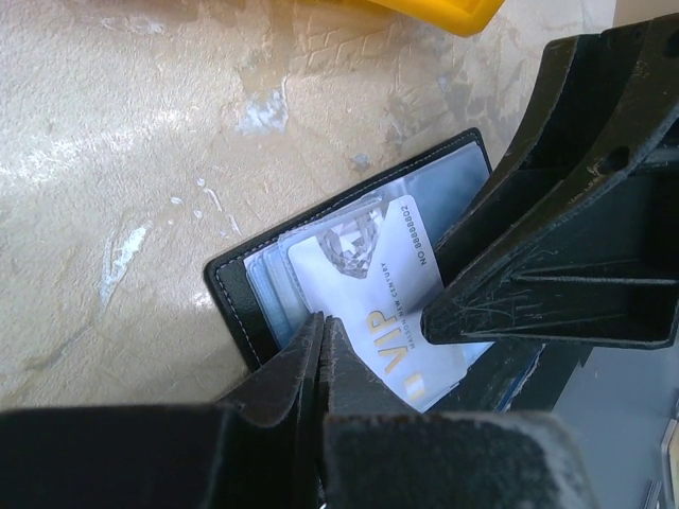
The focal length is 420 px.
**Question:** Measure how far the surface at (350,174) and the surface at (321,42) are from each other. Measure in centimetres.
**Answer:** ~5.2 cm

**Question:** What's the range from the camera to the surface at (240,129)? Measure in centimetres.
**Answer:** The camera is 13.9 cm from the surface at (240,129).

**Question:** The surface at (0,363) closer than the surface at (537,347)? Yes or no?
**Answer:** Yes.

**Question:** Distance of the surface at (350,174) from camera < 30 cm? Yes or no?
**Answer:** Yes.

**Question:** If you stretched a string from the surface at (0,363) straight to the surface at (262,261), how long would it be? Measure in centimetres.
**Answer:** I get 7.4 cm.

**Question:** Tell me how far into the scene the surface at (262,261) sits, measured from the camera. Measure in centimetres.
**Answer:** 14.1 cm, roughly.

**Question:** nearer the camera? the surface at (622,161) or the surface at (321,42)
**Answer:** The surface at (622,161) is nearer the lens.

